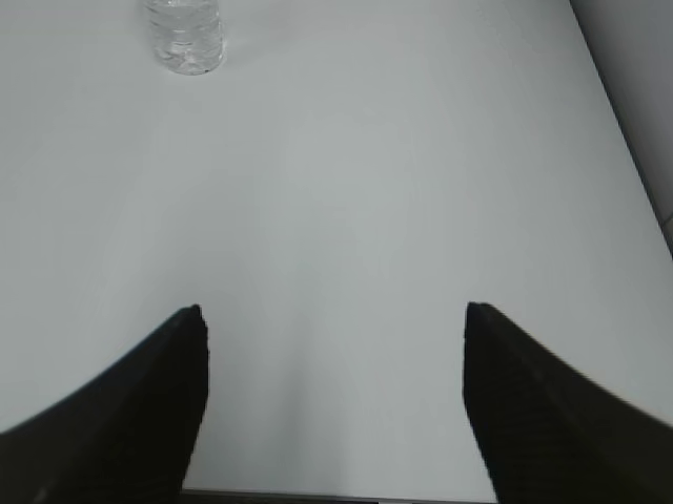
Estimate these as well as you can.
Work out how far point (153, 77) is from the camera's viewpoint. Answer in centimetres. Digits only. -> 43.1
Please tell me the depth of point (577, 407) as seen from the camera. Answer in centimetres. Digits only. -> 7.6
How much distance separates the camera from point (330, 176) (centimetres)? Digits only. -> 39.9
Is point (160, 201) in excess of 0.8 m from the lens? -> no
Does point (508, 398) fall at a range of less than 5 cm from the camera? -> no
